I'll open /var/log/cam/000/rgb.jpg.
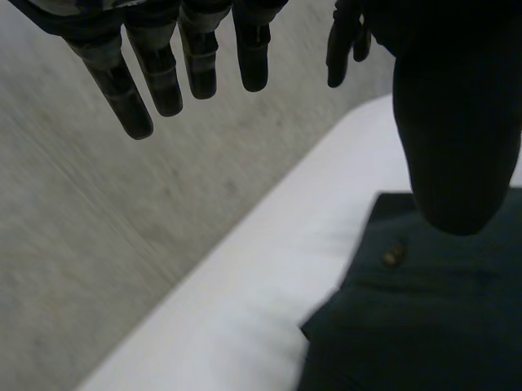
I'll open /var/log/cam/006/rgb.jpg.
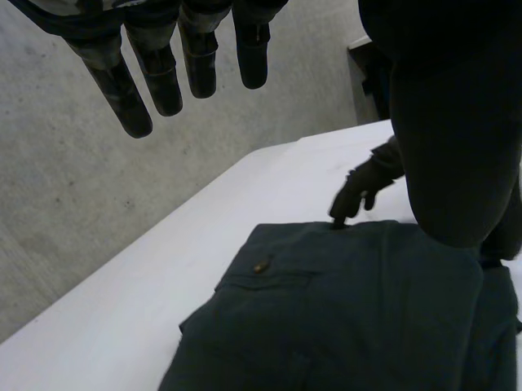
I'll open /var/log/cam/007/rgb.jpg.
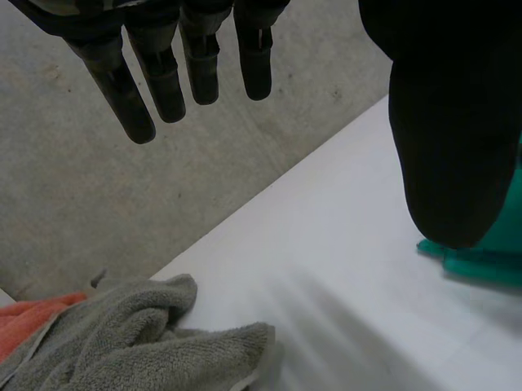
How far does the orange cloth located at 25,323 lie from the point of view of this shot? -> 0.389 metres
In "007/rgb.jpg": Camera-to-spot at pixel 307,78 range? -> 0.709 metres
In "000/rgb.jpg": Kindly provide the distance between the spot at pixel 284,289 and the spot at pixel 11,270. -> 0.413 metres
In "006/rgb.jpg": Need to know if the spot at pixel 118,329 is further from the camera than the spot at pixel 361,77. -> no
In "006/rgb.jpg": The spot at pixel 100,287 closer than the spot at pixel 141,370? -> no
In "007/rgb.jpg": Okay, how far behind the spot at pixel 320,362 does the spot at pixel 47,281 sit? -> 0.371 metres
